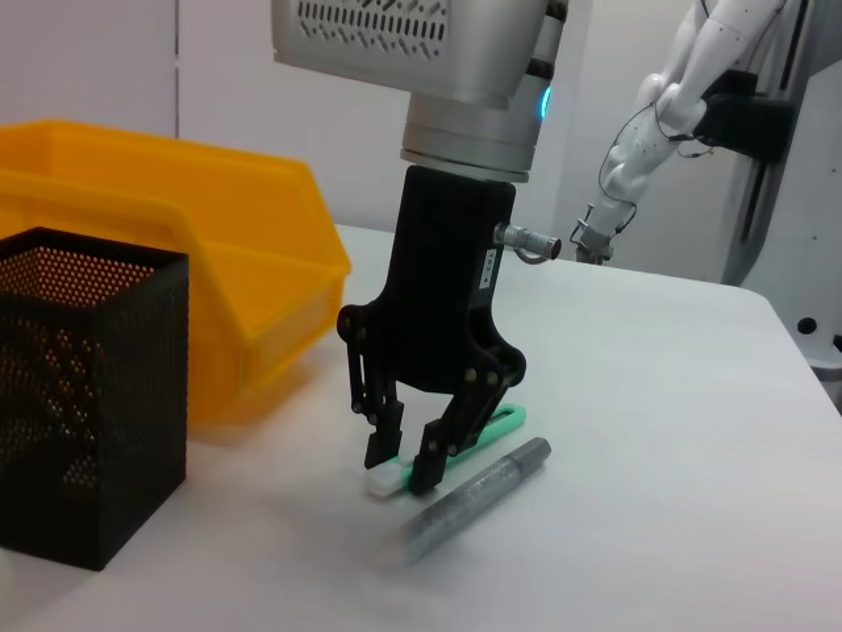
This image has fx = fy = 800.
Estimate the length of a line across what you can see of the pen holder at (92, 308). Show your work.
Physical size ≈ 13.5 cm
Opposite edges: (94, 238), (94, 569)
Size in the image = 569 - 238 = 331 px
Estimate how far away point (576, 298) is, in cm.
67.7
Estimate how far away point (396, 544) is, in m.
0.34
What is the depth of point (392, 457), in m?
0.38
